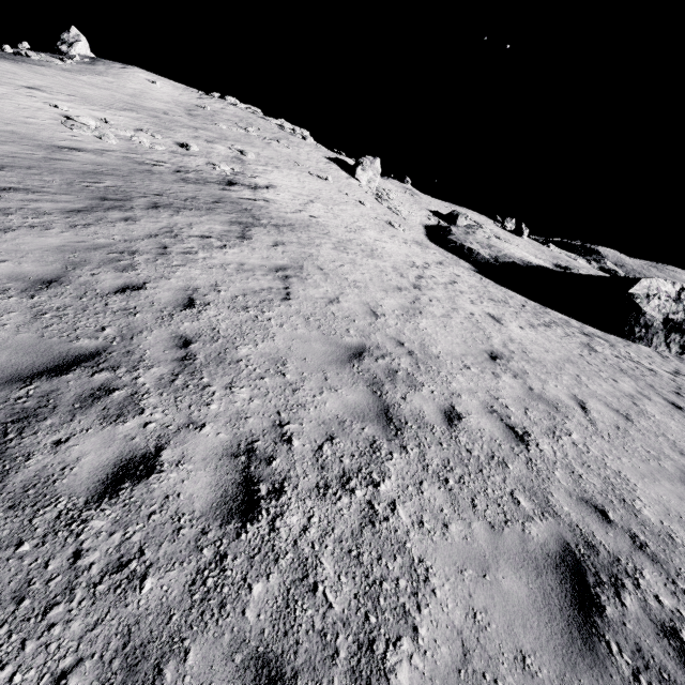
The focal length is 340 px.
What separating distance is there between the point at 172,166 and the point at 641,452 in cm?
2210

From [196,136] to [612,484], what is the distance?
32.0 metres

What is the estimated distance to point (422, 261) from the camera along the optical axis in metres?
20.3

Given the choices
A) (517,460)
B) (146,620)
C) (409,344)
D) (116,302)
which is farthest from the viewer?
(409,344)

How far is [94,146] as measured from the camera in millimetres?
16688

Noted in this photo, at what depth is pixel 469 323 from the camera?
10562mm

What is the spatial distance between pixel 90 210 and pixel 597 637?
39.5 feet

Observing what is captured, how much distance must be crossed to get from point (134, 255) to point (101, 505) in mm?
6011

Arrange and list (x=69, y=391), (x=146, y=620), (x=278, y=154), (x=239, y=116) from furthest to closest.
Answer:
(x=239, y=116), (x=278, y=154), (x=69, y=391), (x=146, y=620)

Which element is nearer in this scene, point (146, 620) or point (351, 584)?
point (146, 620)

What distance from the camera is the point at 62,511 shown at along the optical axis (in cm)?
261

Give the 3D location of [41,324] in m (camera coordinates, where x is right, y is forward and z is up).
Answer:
(-4.08, 4.63, 0.24)

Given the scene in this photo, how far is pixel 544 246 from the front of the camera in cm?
7744

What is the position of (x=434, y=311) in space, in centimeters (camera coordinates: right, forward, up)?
(277, 1037, 92)

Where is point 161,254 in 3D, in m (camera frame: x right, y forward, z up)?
(-4.02, 7.59, 1.96)

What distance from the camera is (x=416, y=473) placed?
3.90 metres

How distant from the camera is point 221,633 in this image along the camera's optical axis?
2178 millimetres

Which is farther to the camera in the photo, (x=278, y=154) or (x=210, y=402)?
(x=278, y=154)

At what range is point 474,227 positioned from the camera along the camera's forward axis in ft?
148

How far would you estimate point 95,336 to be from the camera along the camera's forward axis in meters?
4.67

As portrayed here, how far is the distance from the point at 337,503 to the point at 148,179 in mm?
15558

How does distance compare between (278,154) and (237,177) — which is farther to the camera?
(278,154)

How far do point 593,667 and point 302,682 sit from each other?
217 cm
